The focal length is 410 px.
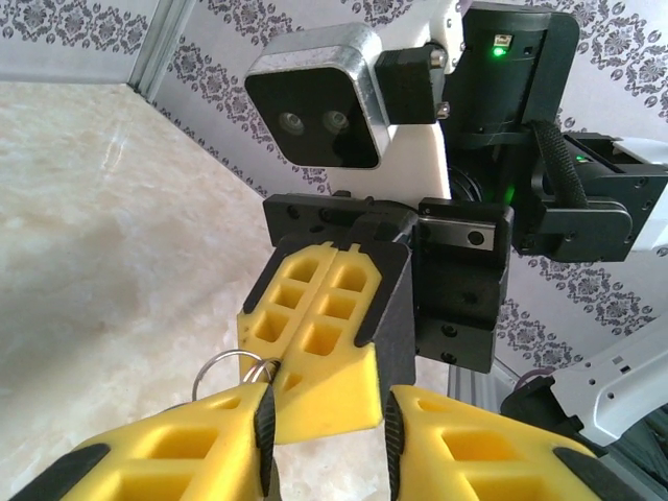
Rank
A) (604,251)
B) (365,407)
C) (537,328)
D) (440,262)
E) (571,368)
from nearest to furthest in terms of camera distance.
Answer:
(365,407)
(440,262)
(604,251)
(571,368)
(537,328)

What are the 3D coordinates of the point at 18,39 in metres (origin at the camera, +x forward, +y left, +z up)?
(0.530, 0.402, 0.280)

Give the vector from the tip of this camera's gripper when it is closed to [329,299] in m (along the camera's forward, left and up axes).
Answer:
(0.041, 0.000, 0.020)

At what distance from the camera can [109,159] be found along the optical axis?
1.694 ft

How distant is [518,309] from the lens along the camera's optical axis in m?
0.71

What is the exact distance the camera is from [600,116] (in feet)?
1.91

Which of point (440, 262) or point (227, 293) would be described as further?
point (227, 293)

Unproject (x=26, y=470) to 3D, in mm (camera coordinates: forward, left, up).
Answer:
(246, 182, -131)

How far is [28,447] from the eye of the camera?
255mm

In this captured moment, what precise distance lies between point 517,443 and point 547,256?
182 mm

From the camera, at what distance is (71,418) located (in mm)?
280

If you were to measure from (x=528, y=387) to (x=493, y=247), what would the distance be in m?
0.36

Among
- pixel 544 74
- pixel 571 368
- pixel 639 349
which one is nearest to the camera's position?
pixel 544 74

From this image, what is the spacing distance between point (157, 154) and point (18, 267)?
11.64 inches

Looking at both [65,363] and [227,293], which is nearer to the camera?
[65,363]

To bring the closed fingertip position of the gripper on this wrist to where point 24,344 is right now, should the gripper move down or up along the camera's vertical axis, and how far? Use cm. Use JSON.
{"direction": "down", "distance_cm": 3.2}

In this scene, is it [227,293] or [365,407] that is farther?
[227,293]

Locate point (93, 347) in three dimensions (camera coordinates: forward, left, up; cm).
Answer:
(32.6, 18.7, -7.5)

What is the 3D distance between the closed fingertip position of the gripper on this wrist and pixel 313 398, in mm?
25

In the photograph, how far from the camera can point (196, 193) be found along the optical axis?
579 mm

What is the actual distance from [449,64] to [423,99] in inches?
0.95

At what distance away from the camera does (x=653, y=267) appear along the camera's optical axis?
629mm

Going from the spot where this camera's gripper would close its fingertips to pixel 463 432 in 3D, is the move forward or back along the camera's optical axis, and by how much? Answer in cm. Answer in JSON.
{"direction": "back", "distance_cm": 2.2}

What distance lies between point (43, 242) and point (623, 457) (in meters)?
0.74

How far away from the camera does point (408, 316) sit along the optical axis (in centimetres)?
14.2

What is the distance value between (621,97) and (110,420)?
2.353 feet

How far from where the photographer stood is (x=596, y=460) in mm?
61
